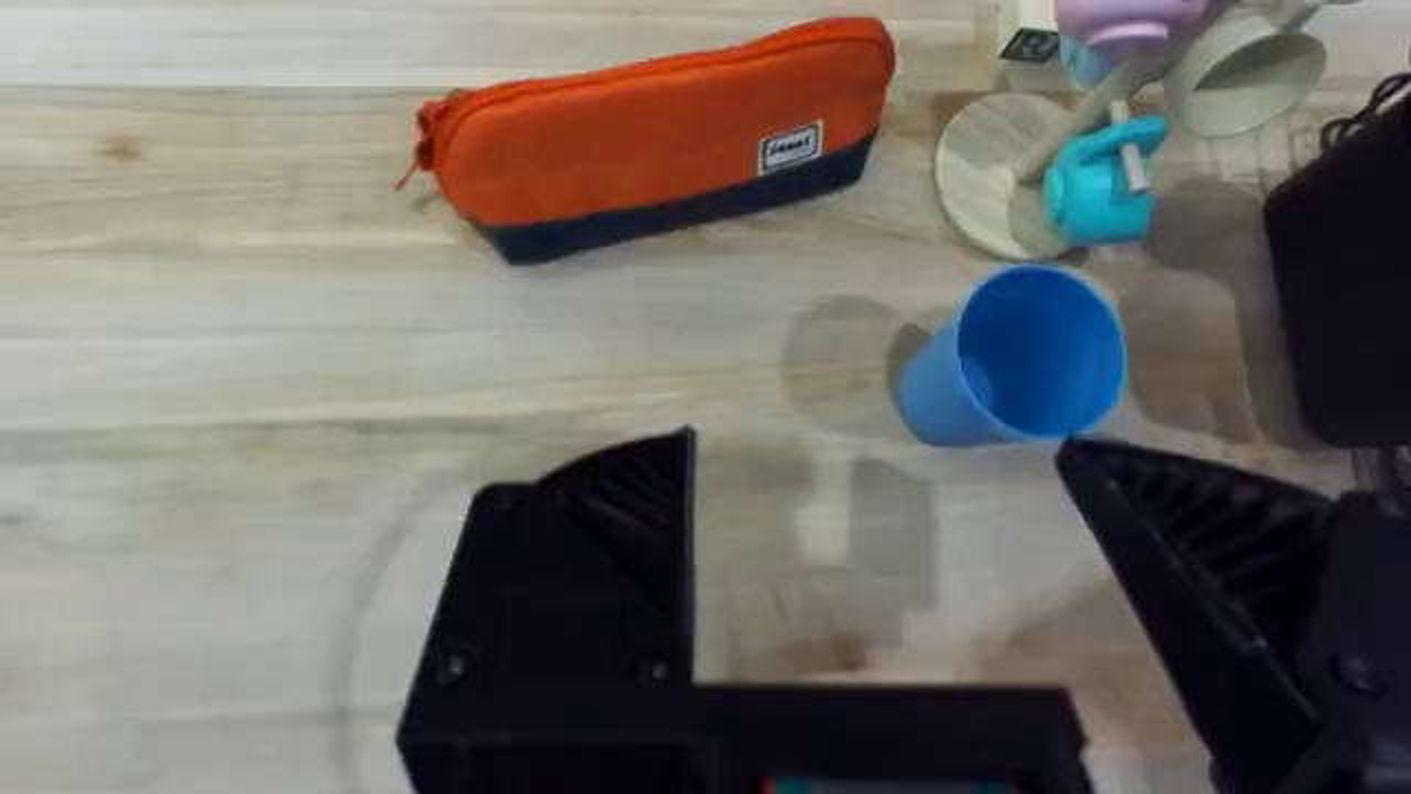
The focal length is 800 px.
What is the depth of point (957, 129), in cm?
46.2
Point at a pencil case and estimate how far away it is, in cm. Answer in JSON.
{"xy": [664, 133], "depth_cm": 36.9}
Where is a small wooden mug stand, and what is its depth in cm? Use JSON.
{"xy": [1004, 177], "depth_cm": 45.8}
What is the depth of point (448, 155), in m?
0.364
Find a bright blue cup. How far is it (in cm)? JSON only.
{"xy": [1013, 358], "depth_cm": 40.8}
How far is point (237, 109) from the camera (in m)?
0.438
